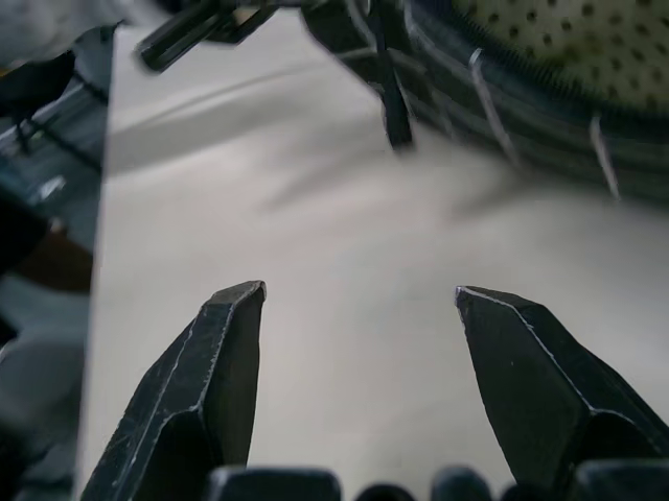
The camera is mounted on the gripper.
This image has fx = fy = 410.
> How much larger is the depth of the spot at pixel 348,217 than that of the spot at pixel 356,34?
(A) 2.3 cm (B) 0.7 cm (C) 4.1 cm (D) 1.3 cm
C
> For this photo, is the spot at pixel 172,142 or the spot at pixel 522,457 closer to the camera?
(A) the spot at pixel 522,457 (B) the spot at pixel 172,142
A
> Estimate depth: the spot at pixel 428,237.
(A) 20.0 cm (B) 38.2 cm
A
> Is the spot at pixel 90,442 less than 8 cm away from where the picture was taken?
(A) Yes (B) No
B
